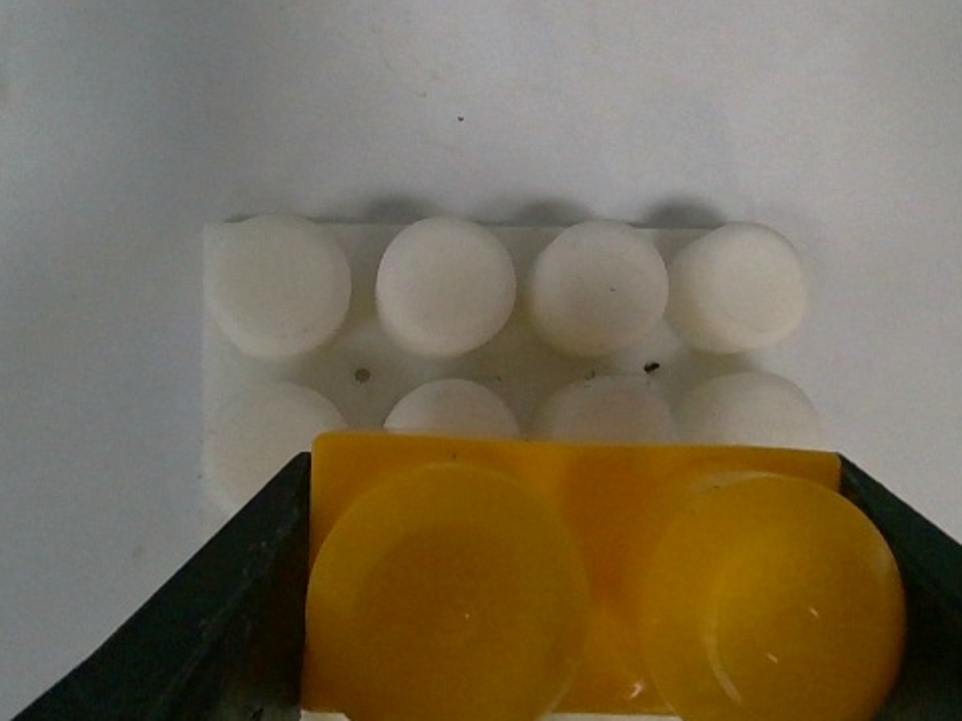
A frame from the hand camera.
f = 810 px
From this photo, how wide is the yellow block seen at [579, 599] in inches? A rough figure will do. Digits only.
1
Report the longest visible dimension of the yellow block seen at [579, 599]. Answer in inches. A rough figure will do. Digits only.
2
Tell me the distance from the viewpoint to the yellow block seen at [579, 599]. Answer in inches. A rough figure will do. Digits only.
3
